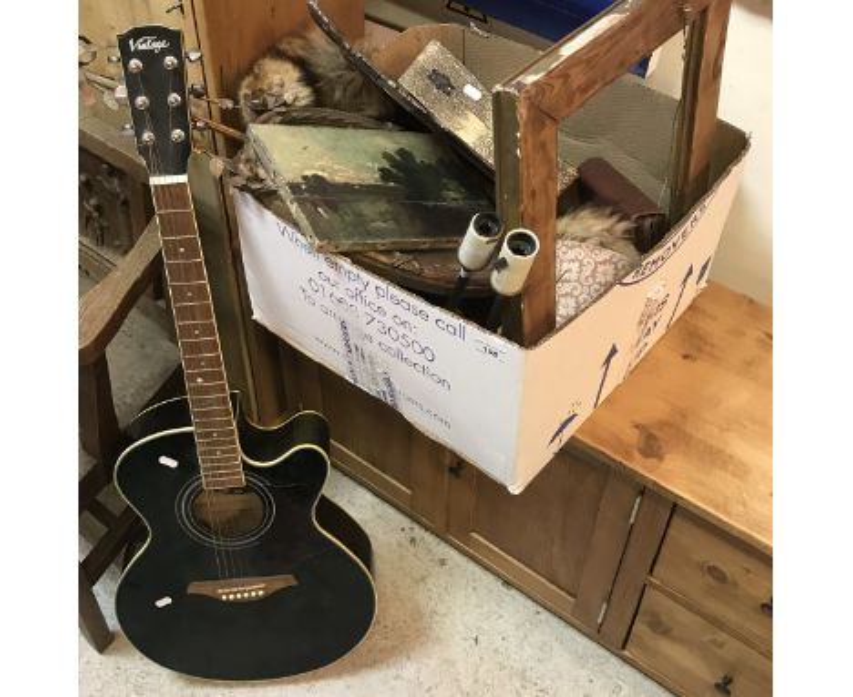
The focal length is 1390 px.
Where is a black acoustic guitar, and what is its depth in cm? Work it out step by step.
Position in the image: (219, 464)
Opposite edges: (137, 31), (263, 677)
Span in the image = √((263 − 137)² + (677 − 31)²) = 658 px
Physical span ≈ 100.4 cm
Depth = focal length × physical span ÷ span in the image = 1390 × 100.4 ÷ 658 = 212.1 cm
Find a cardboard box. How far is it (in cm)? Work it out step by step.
Position in the image: (476, 360)
Opposite edges: (323, 364), (728, 210)
Span in the image = √((728 − 323)² + (364 − 210)²) = 433 px
Physical span ≈ 58.9 cm
Depth = focal length × physical span ÷ span in the image = 1390 × 58.9 ÷ 433 = 189.1 cm
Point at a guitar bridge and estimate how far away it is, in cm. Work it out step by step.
Position in the image: (241, 588)
Opposite edges: (186, 592), (298, 582)
Span in the image = √((298 − 186)² + (592 − 582)²) = 112 px
Physical span ≈ 17.3 cm
Depth = focal length × physical span ÷ span in the image = 1390 × 17.3 ÷ 112 = 214.7 cm
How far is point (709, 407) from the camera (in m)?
2.03
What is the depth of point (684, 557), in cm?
201.0
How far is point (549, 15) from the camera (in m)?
2.09
